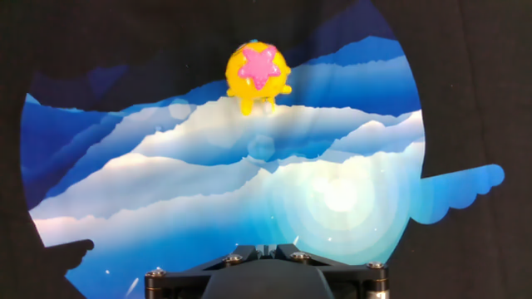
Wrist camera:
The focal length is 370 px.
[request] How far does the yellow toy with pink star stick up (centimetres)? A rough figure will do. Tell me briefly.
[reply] As it sits, the yellow toy with pink star is 6 centimetres tall.
